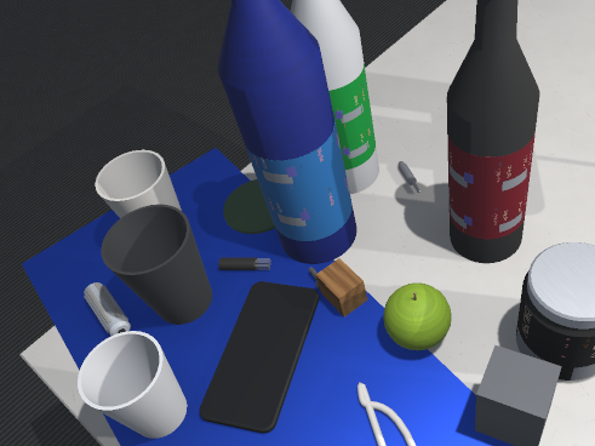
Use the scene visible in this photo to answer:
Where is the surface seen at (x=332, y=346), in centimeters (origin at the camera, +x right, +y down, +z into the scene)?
(3.5, 12.1, 59.4)

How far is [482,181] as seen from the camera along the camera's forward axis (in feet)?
1.75

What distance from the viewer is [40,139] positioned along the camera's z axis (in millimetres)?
2298

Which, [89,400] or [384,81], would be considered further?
[384,81]

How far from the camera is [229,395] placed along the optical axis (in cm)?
57.4

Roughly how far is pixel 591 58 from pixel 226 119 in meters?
1.51

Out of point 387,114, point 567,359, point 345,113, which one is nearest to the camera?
point 567,359

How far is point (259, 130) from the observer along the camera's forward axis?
1.745 ft

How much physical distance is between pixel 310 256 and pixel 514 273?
0.21m

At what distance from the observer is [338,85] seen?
612 mm

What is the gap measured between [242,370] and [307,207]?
0.556ft

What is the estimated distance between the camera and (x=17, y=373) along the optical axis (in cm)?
162.6

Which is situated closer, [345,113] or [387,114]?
[345,113]

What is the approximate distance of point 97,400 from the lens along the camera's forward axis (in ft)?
1.74

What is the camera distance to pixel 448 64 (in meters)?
0.85

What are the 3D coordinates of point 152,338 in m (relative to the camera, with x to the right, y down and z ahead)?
(-0.126, 0.101, 0.536)

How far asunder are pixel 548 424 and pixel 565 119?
39.8 cm
